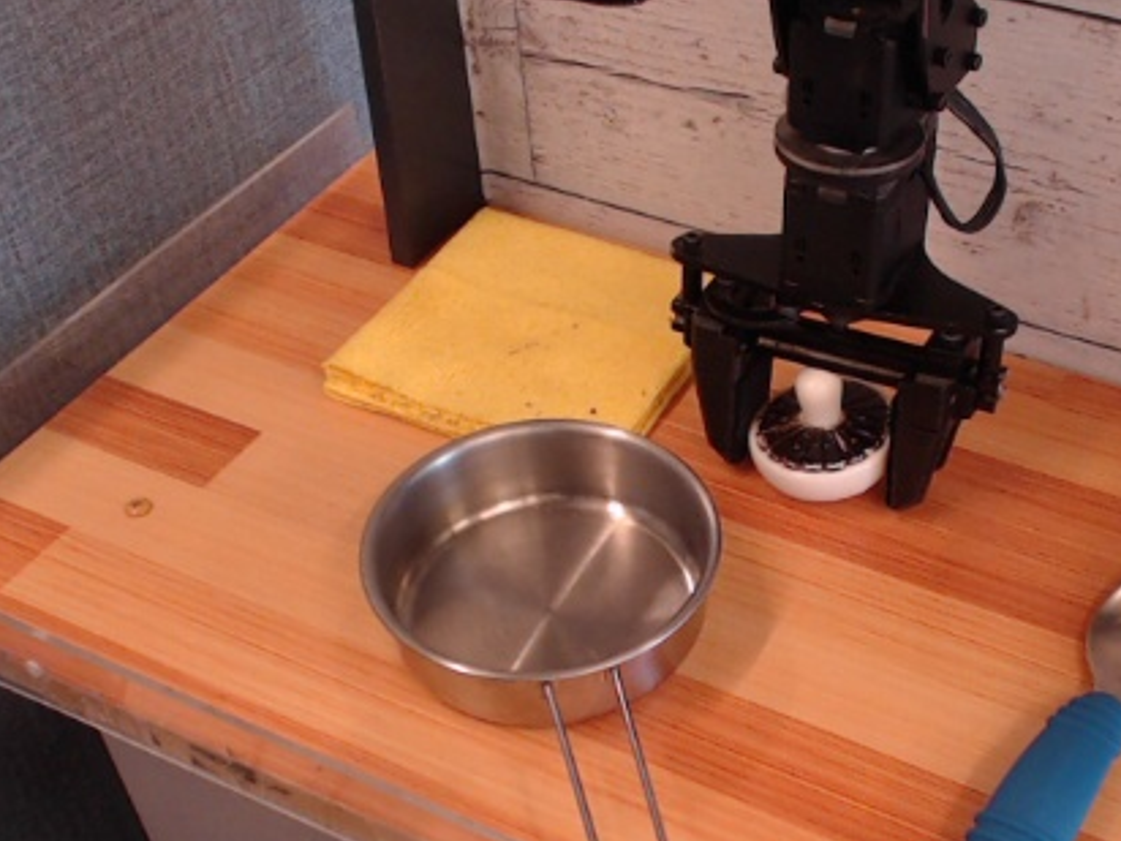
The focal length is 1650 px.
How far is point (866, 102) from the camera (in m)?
0.418
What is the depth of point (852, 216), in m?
0.439
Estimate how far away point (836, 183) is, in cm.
42.6
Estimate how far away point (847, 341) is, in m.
0.476
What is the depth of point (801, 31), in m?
0.414
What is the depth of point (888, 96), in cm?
41.5
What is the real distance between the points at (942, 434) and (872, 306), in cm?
4.2
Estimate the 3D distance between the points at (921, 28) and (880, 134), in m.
0.030
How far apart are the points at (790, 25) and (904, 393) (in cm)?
10.3
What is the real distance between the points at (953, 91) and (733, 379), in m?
0.106
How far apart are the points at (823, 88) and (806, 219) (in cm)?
3.8
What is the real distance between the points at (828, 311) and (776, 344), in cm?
3.0
